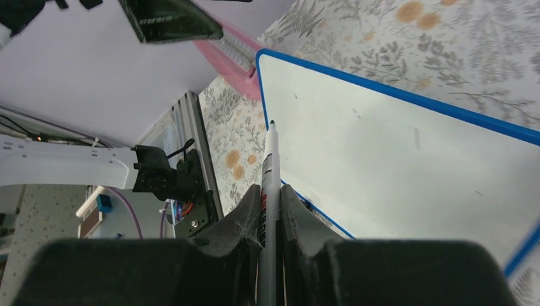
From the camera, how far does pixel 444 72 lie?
1.215 ft

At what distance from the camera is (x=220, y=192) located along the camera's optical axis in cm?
56.3

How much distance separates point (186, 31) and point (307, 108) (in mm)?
146

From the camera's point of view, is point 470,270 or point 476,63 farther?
point 476,63

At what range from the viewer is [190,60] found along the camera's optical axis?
71.5cm

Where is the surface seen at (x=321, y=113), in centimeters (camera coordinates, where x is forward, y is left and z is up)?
(28.6, -5.0, 4.5)

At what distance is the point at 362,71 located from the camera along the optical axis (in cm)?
45.0

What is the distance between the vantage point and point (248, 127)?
0.573 m

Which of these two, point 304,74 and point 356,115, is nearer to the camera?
point 356,115

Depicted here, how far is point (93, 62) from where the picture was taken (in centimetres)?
64.3

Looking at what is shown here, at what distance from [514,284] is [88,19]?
804 millimetres

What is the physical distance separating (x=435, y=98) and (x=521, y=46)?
10.4 centimetres

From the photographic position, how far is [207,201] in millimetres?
564

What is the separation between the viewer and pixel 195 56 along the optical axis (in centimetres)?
71.0

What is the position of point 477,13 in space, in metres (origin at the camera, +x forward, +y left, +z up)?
(0.369, -0.278, 0.193)

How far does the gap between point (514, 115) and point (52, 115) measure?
37.02 inches

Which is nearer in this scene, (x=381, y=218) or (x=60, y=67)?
(x=381, y=218)

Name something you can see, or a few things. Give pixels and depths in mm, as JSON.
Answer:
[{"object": "green-tipped marker", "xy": [270, 166], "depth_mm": 153}]
